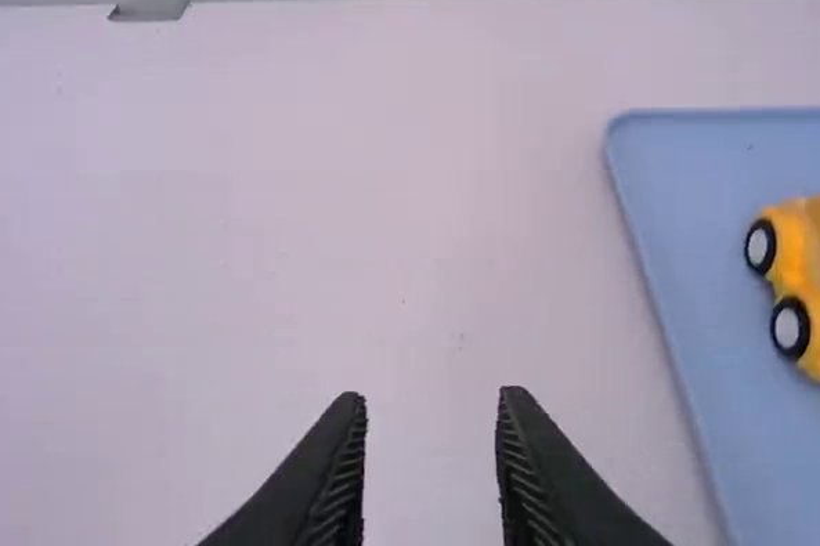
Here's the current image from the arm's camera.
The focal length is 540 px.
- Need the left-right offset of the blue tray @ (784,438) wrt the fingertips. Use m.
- Right: 0.151 m
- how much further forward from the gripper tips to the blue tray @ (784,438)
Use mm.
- About 98 mm
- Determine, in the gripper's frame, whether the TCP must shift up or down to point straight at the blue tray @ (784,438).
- Down
